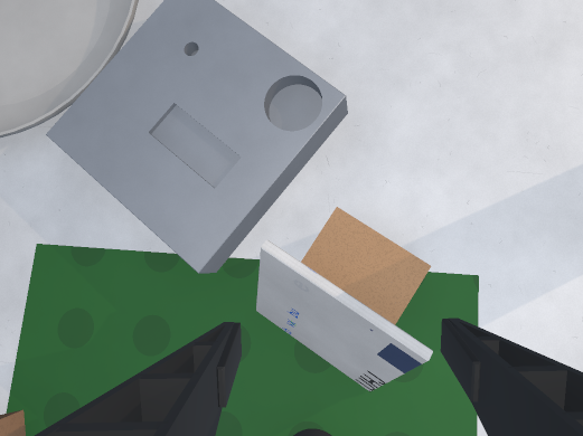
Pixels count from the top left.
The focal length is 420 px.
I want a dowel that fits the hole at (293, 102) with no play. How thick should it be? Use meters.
0.040
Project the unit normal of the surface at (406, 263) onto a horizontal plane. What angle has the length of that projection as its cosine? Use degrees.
90
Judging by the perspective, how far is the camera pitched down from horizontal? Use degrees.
78
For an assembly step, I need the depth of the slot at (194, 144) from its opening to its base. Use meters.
0.004
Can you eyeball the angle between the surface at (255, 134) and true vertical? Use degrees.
90
